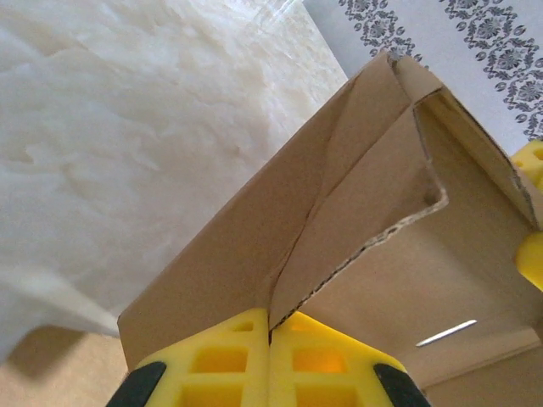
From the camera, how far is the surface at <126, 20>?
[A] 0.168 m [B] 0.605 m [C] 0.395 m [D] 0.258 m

[D] 0.258 m

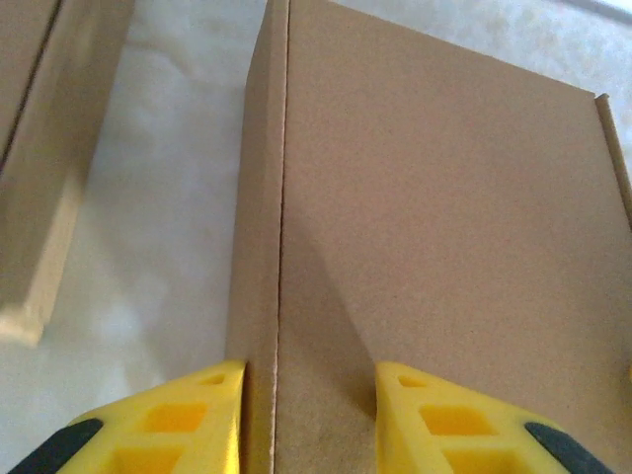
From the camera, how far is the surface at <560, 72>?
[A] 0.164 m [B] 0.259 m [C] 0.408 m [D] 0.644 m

[B] 0.259 m

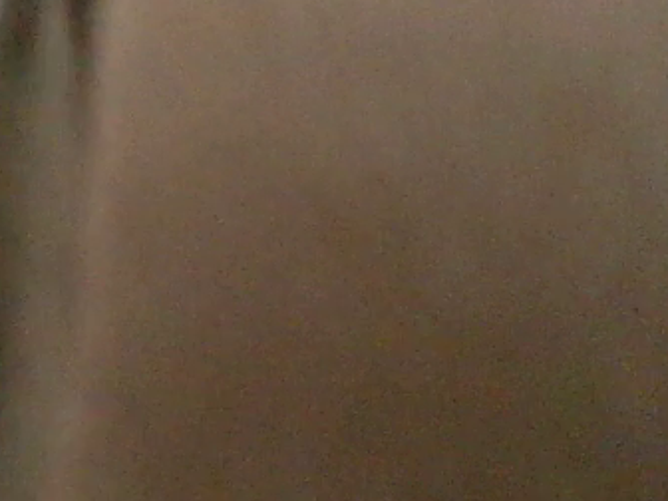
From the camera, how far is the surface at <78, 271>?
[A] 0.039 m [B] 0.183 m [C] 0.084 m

[B] 0.183 m

